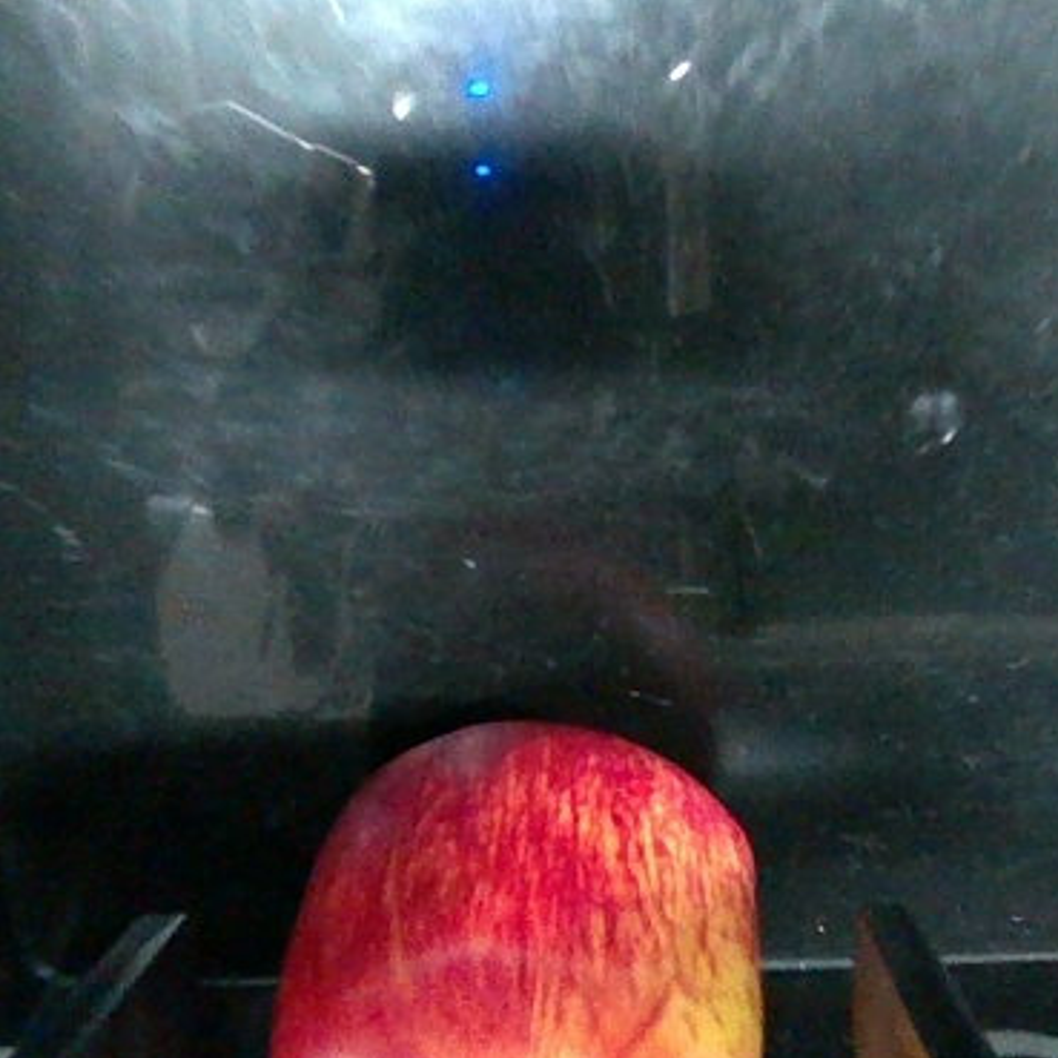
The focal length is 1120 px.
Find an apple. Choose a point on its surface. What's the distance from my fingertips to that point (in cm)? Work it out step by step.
Where the fingertips would meet: pixel (532, 934), depth ≈ 16.4 cm
Apple: pixel (520, 1002), depth ≈ 13.2 cm
Ahead = object depth - fingertip depth = 13.2 - 16.4 = -3.2 cm
Right of the fingertips ≈ 0.1 cm
Down from the fingertips ≈ -0.4 cm
Distance = √(ahead² + right² + down²) = √((-3.2)² + 0.1² + (-0.4)²) = 3.2 cm
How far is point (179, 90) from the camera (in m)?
0.143
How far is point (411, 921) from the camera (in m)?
0.139
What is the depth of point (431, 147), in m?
0.148
